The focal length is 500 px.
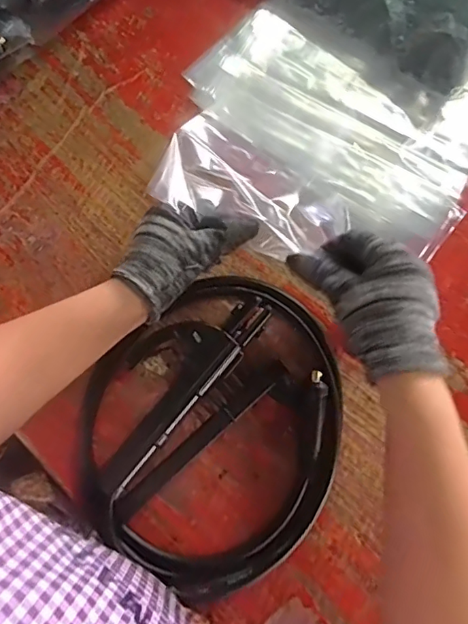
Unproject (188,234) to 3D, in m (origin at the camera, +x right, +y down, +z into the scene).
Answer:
(-0.036, -0.063, 0.391)

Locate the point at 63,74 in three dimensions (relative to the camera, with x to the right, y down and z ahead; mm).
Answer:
(-186, -257, 491)

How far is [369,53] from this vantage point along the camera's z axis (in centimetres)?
49.4

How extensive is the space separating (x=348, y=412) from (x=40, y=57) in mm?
471

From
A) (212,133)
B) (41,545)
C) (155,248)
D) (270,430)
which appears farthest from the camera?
(270,430)

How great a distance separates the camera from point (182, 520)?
464 millimetres

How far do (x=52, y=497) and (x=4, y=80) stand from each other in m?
0.404

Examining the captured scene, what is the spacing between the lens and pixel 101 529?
0.431 metres

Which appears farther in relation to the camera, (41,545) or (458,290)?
(458,290)

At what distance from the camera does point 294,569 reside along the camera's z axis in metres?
0.470

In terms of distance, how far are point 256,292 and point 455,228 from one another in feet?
0.658

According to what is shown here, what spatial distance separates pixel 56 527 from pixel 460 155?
467mm

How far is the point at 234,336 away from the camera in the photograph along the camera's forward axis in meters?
0.456

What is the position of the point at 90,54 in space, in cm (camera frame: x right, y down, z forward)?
(-15.8, -28.2, 49.6)

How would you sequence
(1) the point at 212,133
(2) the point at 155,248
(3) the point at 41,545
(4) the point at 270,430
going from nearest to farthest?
(3) the point at 41,545, (2) the point at 155,248, (1) the point at 212,133, (4) the point at 270,430

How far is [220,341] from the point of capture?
45.1cm

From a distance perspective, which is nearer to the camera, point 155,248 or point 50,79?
point 155,248

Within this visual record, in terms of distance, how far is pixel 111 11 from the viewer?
0.499 meters

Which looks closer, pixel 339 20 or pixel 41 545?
pixel 41 545

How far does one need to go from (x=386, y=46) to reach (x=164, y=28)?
241mm

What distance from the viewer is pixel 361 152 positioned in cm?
49.0

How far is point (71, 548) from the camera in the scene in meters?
0.318

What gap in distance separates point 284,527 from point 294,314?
168 millimetres
